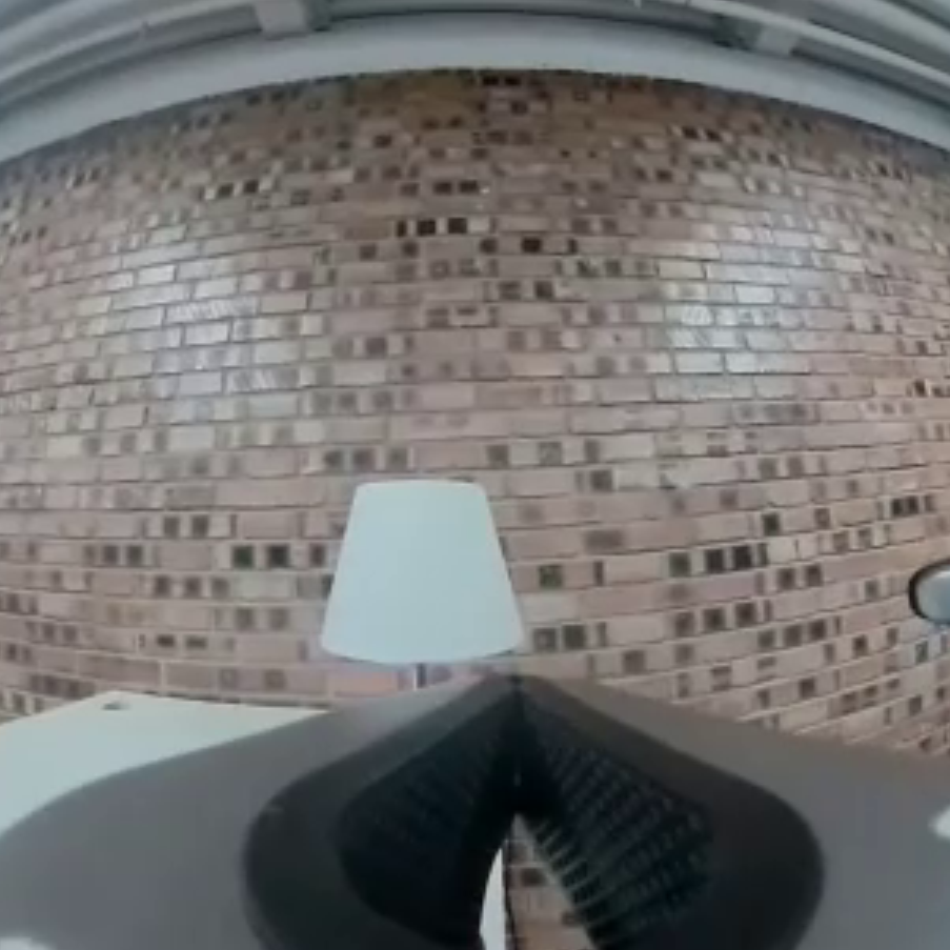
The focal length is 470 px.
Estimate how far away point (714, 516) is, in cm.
94.1
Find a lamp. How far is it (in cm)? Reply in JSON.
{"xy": [424, 588], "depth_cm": 42.6}
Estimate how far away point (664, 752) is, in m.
0.07
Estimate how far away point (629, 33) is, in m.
1.29
